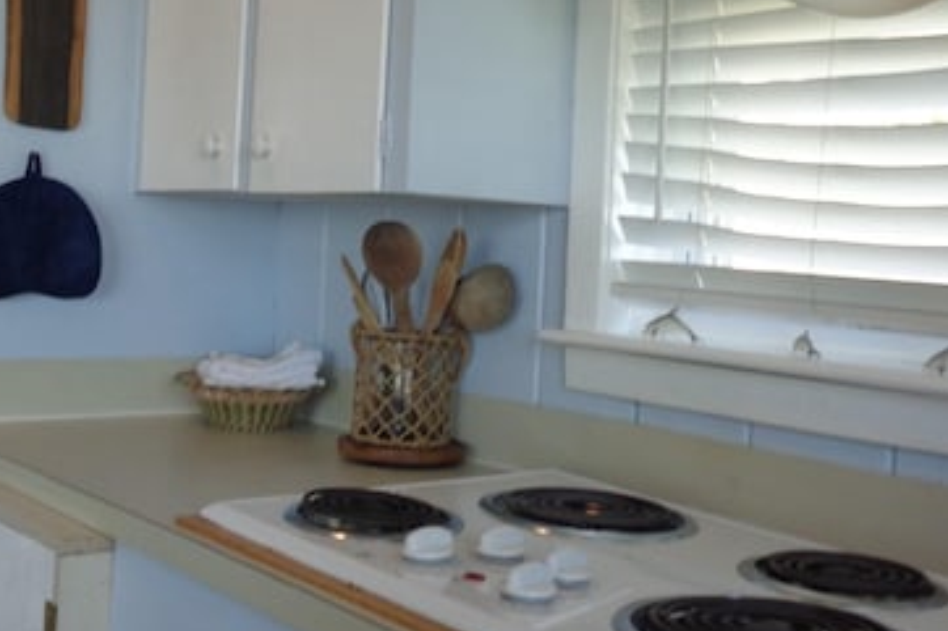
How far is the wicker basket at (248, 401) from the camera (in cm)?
221.1
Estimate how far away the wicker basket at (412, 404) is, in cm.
190.7
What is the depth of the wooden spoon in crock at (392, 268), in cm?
201.2
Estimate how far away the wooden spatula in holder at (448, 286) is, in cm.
193.7
